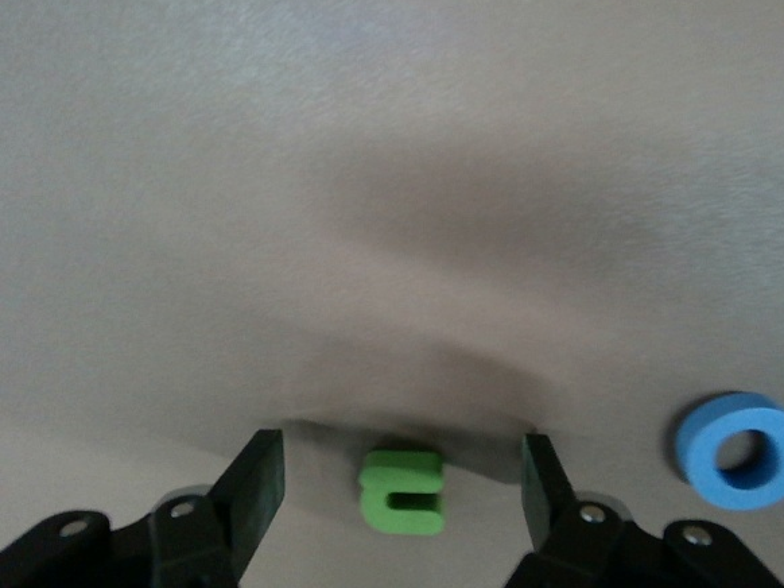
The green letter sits 15.1 cm from the camera.
